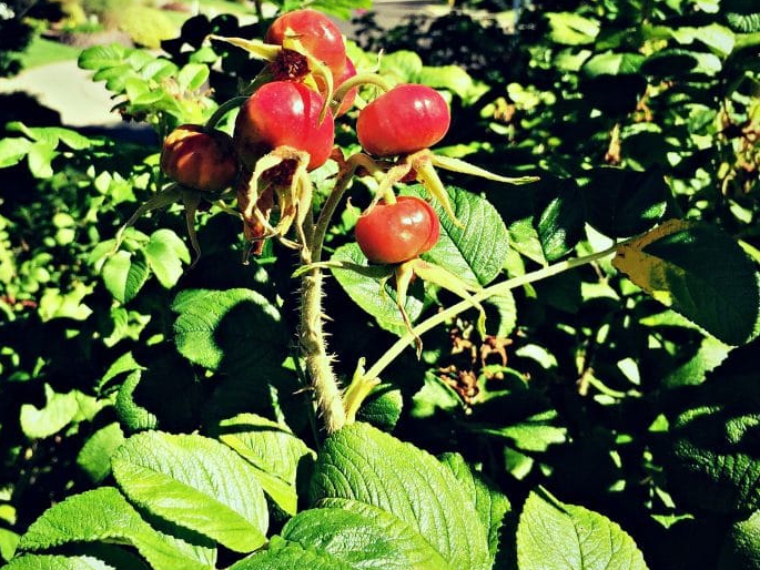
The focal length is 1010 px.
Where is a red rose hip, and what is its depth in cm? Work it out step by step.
Location: (284, 123)
Edges: (236, 122), (334, 124)
Size in the image = √((334 - 236)² + (124 - 122)²) = 98 px
Real size ≈ 2.3 cm
Distance from the camera = focal length × real size / size in the image = 1010 × 2.3 / 98 = 23.7 cm
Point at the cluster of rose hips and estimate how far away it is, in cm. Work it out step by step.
Location: (310, 140)
Edges: (179, 126), (441, 184)
Size in the image = √((441 - 179)² + (184 - 126)²) = 268 px
Real size ≈ 6.5 cm
Distance from the camera = focal length × real size / size in the image = 1010 × 6.5 / 268 = 24.5 cm
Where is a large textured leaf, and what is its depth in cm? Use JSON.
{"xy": [415, 510], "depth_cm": 25.0}
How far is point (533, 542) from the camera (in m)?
0.255
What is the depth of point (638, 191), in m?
0.303
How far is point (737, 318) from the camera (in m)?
0.260
